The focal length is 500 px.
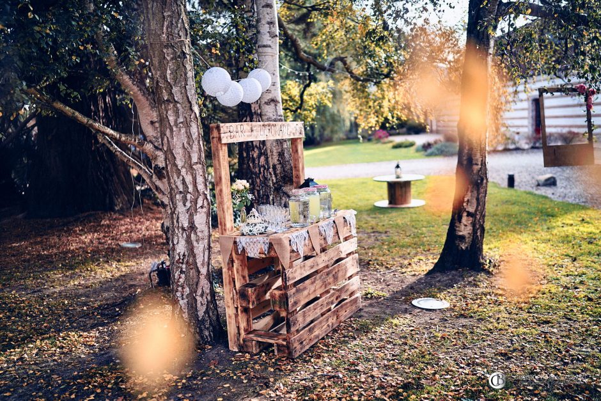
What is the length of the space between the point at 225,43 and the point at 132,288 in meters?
3.75

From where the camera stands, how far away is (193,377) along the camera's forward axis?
4230 millimetres

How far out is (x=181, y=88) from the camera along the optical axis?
4.56 meters

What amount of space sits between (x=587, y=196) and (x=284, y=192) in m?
8.69

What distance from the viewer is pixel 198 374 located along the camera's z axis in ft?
14.0

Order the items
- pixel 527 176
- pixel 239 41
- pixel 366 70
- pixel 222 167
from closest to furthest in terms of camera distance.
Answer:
pixel 222 167 < pixel 239 41 < pixel 366 70 < pixel 527 176

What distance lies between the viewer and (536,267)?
6820mm

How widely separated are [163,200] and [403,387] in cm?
341

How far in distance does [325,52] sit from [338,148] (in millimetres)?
18369

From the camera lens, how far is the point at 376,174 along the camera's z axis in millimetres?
17609

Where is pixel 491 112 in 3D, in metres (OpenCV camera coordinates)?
(3.34, -1.54, 8.70)

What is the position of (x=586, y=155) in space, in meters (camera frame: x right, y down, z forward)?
(3.80, -0.59, 6.60)

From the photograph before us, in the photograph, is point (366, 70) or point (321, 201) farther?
point (366, 70)

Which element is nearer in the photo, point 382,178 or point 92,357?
point 92,357

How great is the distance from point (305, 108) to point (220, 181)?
25.2 feet

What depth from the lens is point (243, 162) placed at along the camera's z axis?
673cm

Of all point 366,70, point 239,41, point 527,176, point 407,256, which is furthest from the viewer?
point 527,176

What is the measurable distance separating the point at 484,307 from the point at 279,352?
248cm

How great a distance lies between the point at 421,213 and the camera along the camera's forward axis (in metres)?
11.3

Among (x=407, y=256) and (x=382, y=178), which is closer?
(x=407, y=256)

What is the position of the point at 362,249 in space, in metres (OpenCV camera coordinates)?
(1.06, 0.85, 8.57)

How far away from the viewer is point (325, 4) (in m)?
9.68

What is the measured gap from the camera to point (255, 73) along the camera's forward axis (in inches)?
218
